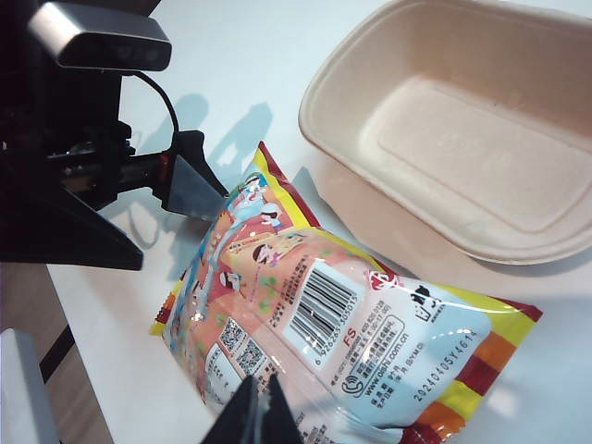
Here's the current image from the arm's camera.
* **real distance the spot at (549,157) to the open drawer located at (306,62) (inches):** No open drawer in view
